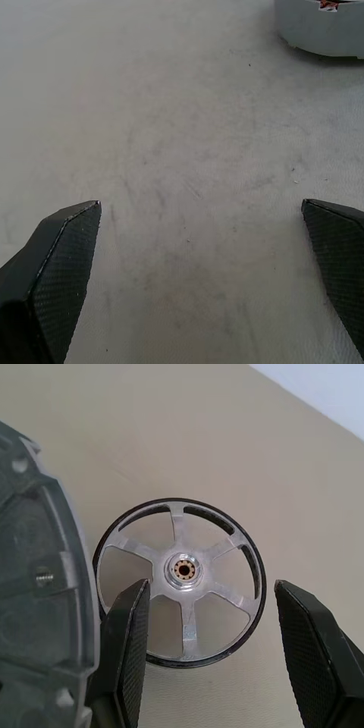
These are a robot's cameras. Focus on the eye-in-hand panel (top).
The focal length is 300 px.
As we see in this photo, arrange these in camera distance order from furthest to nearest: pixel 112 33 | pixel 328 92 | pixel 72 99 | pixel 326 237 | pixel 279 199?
1. pixel 112 33
2. pixel 72 99
3. pixel 328 92
4. pixel 279 199
5. pixel 326 237

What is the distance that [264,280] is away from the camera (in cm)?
9.7

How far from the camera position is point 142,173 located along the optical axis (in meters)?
0.136

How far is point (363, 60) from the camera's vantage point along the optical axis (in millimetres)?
144

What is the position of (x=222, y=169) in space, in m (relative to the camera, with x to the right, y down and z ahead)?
(0.017, -0.005, 0.126)

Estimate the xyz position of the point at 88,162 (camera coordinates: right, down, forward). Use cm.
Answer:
(-4.7, -1.0, 14.8)

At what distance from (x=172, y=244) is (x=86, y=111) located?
0.345 feet

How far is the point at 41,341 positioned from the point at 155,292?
46 mm

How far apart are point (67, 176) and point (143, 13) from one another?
0.164 meters

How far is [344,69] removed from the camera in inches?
5.65

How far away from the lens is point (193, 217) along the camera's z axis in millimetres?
116

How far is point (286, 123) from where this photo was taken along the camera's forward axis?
133mm

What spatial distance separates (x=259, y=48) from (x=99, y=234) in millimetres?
134

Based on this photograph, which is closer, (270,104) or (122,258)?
(122,258)

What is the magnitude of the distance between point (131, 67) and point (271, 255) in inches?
5.83

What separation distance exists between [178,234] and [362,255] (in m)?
0.060

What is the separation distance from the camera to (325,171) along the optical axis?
0.375ft

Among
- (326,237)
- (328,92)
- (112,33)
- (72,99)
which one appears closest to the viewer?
(326,237)

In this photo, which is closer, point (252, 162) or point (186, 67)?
point (252, 162)

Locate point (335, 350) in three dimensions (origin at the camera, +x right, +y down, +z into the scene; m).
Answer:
(0.042, 0.046, 0.082)

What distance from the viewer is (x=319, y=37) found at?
5.41 inches

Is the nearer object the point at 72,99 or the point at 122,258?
the point at 122,258

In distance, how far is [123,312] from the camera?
0.101 meters
